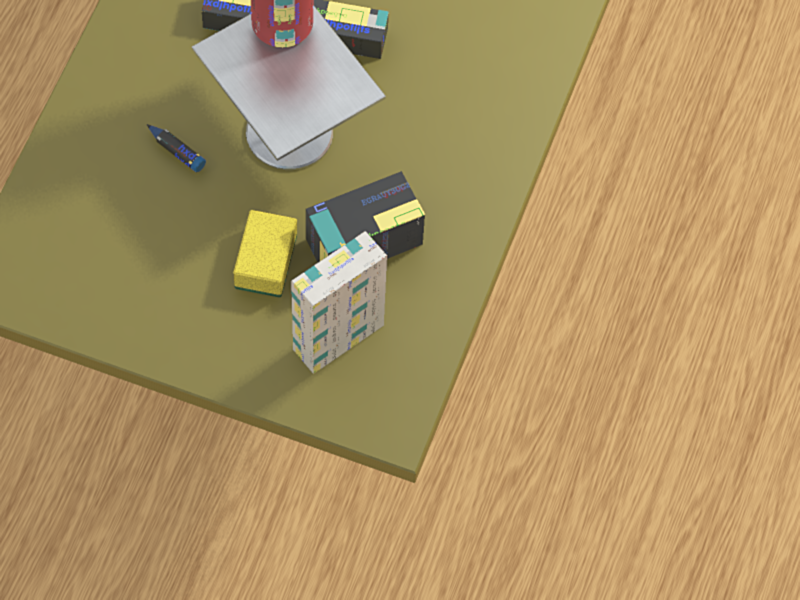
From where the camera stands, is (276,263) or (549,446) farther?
(549,446)

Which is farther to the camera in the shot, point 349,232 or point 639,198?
point 639,198

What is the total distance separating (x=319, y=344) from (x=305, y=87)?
29.8 centimetres

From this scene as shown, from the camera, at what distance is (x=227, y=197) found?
9.853 ft

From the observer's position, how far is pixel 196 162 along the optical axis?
3003mm

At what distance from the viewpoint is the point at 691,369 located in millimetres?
3929

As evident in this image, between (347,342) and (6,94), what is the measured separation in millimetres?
1401

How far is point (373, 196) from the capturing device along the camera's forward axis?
9.595 ft

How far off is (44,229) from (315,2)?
428 millimetres

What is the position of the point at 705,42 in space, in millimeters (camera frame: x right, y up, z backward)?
(499, 420, -4200)

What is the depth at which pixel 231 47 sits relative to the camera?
293.3cm

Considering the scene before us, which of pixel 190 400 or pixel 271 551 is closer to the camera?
pixel 190 400

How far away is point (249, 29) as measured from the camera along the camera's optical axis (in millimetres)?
2945

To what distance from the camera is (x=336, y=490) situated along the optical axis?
3.823 metres

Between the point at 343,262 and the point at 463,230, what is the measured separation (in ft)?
0.845

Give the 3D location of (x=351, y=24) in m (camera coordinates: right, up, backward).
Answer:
(-0.058, 0.329, -3.071)

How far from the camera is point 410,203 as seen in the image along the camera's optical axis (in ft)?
9.586
